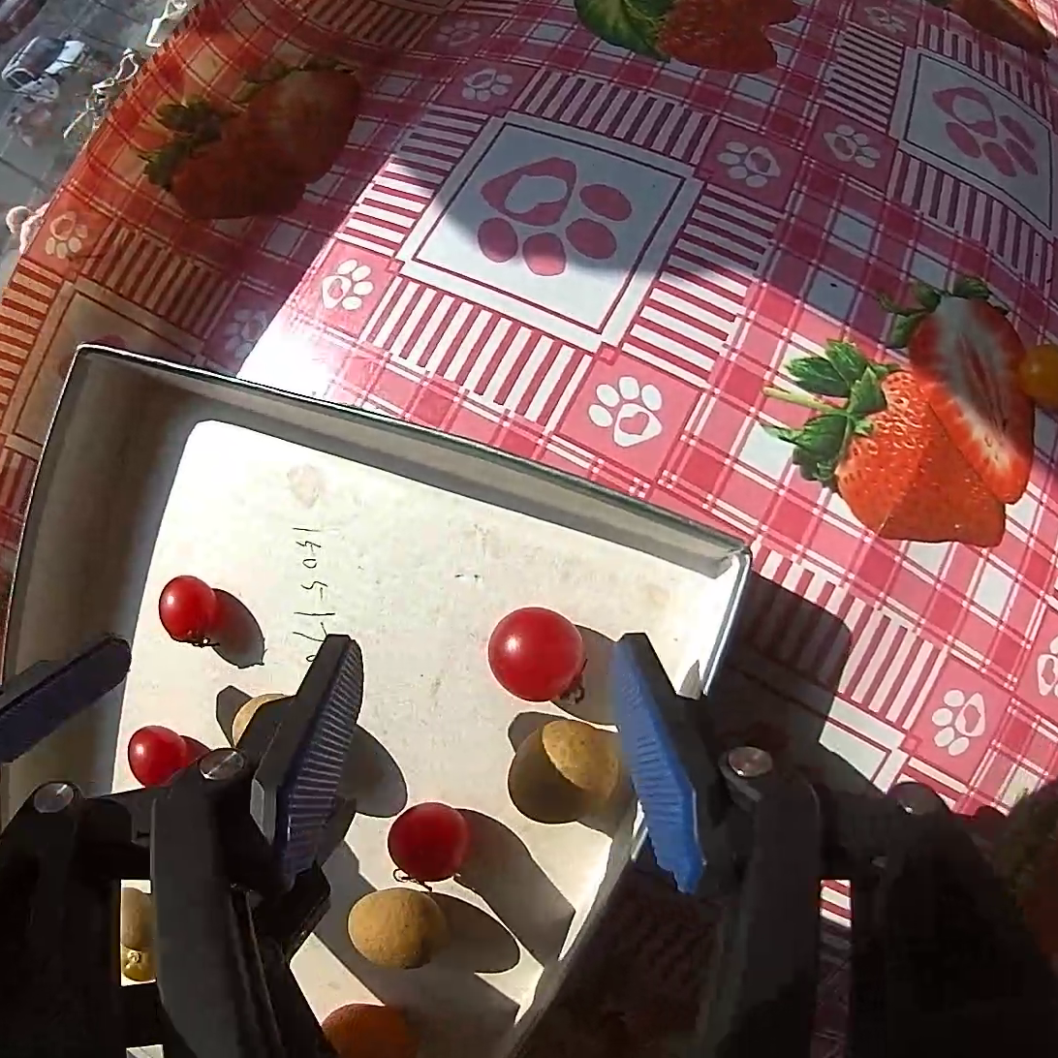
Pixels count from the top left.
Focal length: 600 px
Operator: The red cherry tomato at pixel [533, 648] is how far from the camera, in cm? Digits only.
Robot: 13.1
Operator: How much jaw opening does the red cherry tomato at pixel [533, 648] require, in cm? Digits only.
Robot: 2.2
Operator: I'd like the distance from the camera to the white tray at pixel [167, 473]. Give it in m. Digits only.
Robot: 0.186
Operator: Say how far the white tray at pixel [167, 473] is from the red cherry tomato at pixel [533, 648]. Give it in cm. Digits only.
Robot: 13.9
